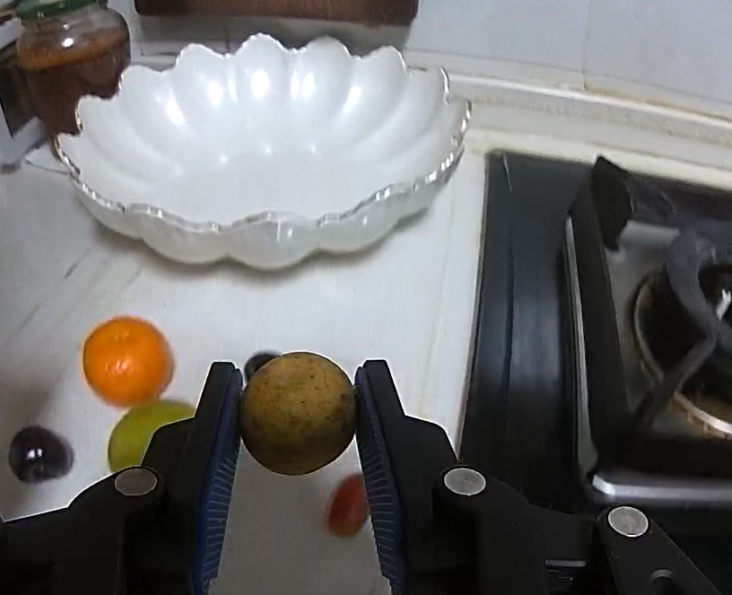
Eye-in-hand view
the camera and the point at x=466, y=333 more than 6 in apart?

Yep.

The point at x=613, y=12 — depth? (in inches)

Somewhere near 15.5 in.

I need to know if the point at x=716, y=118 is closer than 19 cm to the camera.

Nope.

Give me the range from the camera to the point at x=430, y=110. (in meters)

Roughly 0.402 m.

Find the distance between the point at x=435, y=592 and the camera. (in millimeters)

Somewhere near 70 mm.

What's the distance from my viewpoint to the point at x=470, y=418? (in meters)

Estimated at 0.261 m.

